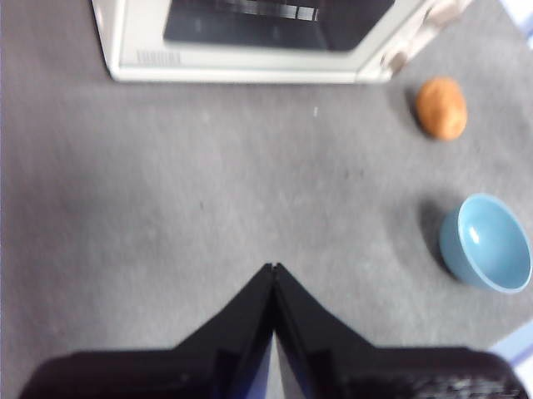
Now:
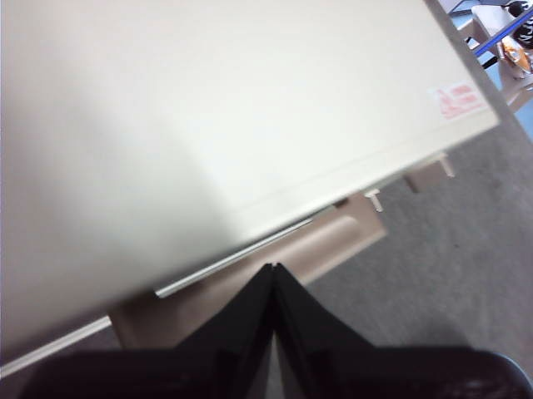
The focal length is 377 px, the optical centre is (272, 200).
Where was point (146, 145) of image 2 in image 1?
out of view
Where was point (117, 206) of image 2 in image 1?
out of view
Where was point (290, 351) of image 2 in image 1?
on the gripper
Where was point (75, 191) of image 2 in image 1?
out of view
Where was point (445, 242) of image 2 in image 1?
[469, 143]
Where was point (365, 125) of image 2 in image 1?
out of view
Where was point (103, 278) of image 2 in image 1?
out of view
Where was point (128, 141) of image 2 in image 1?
out of view
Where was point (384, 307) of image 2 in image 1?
[406, 164]
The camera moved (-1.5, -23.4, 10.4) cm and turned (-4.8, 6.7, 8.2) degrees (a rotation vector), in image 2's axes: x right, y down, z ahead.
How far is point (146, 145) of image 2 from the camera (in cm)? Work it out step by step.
Same point in image 1: out of view, so can't triangulate
Depth by eye ≈ 14.4 cm
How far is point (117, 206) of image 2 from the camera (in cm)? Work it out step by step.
Same point in image 1: out of view, so can't triangulate
Depth by eye ≈ 13.0 cm
